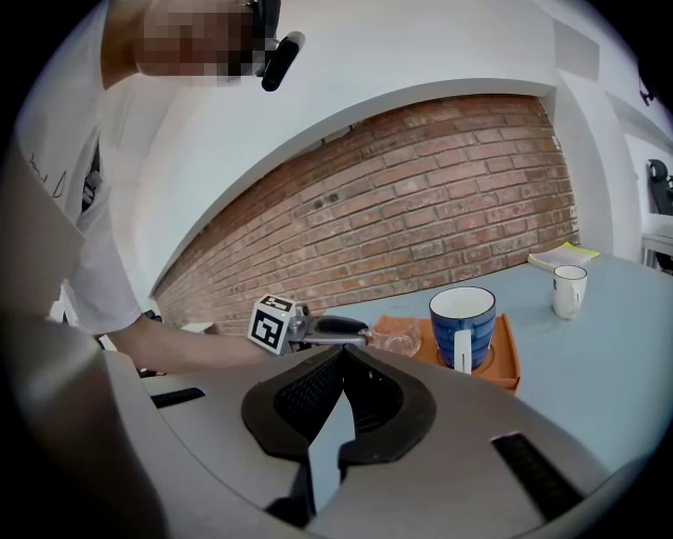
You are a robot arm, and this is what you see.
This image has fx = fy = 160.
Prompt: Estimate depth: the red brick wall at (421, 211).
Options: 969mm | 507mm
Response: 507mm

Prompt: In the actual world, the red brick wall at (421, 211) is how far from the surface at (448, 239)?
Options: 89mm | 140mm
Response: 140mm

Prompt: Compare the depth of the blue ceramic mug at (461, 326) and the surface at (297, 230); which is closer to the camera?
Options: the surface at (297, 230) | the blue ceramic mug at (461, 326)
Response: the blue ceramic mug at (461, 326)

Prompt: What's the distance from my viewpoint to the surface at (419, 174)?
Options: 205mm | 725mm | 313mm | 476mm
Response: 476mm

